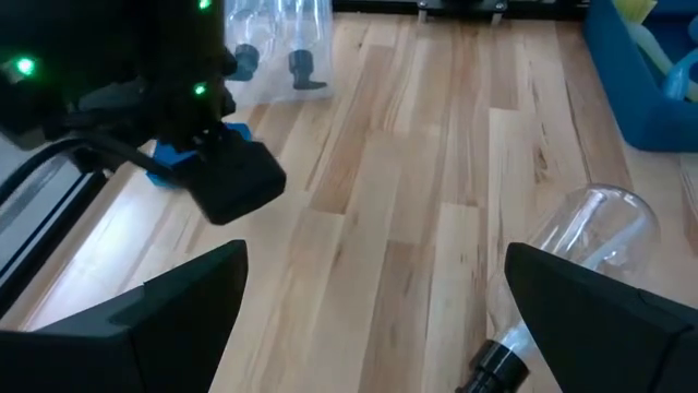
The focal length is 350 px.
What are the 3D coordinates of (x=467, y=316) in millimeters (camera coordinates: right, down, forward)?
(93, 93, 281)

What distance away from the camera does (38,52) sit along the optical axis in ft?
0.46

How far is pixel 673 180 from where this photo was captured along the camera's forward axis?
338mm

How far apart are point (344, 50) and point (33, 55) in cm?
41.9

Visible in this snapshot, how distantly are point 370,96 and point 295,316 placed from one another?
0.927 feet

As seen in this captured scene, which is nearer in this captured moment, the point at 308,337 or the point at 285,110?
the point at 308,337

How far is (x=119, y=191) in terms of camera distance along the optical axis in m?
0.39

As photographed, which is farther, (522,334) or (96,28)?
(522,334)

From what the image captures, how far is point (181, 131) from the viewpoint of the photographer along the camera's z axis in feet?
0.80

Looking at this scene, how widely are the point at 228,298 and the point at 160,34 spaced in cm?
16.0

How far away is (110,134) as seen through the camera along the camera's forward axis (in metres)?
0.20

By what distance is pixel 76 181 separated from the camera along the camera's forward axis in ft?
1.23

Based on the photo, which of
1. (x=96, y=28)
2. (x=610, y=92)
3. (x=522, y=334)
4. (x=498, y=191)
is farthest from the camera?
(x=610, y=92)

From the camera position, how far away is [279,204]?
0.36 meters

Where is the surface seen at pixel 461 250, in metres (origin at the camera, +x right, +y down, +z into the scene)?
(0.098, 0.045, 0.314)

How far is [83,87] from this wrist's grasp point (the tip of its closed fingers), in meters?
0.16

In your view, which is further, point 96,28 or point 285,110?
point 285,110

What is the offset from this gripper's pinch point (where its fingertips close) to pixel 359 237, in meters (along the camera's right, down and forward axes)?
(-0.003, 0.016, 0.220)

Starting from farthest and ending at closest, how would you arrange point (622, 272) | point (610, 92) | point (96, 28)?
point (610, 92), point (622, 272), point (96, 28)

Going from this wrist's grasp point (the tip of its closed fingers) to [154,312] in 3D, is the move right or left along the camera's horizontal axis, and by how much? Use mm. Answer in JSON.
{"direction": "left", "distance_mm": 46}

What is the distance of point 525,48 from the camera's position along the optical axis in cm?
48.2

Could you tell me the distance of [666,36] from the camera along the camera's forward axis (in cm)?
46.6

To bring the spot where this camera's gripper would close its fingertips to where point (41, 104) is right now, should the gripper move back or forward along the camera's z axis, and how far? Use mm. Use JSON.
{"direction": "forward", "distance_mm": 39}

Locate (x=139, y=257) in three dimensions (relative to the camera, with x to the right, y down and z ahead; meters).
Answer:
(-0.203, 0.055, 0.335)

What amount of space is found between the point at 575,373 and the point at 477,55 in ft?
1.58

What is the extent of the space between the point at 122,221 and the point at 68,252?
5.5cm

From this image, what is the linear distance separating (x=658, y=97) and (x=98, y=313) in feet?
1.40
